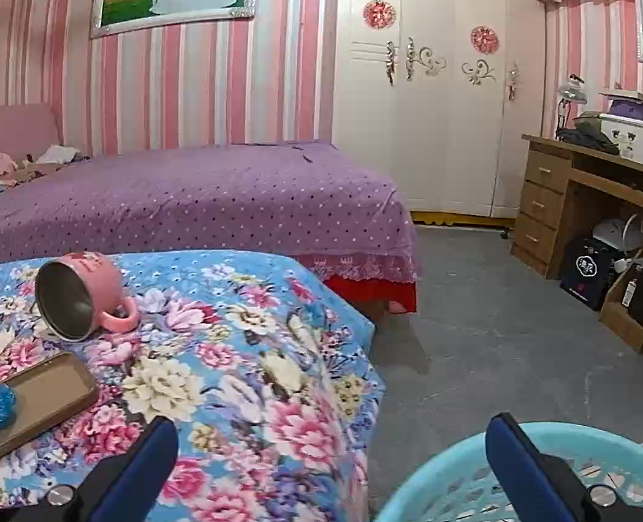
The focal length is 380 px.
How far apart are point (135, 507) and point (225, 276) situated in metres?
0.325

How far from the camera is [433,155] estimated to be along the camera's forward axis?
239.4 centimetres

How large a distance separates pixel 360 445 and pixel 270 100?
2.793m

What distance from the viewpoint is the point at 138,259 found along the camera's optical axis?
43.0 cm

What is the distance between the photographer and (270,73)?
8.612 ft

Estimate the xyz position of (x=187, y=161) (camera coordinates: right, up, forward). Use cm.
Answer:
(-58.1, 44.7, 155.1)

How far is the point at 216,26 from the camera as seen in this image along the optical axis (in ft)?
7.923

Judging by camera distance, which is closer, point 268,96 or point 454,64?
point 454,64

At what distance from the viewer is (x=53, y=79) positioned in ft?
7.524

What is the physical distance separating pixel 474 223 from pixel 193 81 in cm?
235.5

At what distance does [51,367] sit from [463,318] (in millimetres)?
1368

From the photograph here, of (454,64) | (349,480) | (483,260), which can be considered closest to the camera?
(349,480)

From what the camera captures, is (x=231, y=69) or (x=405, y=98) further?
(x=231, y=69)

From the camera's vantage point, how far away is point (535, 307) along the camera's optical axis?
4.790ft

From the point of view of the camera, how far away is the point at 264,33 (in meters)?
2.492

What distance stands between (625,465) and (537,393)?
36.04 inches

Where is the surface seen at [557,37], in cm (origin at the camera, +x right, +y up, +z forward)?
(171.1, 173.5, 204.2)

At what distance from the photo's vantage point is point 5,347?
0.266 meters

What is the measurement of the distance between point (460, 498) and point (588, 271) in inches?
70.38

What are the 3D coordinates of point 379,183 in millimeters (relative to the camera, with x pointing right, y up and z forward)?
(163, 224, 1059)

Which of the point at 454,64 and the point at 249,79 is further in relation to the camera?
the point at 249,79

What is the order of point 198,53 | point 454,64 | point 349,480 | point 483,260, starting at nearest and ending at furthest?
1. point 349,480
2. point 483,260
3. point 454,64
4. point 198,53

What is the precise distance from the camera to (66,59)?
2.256 m
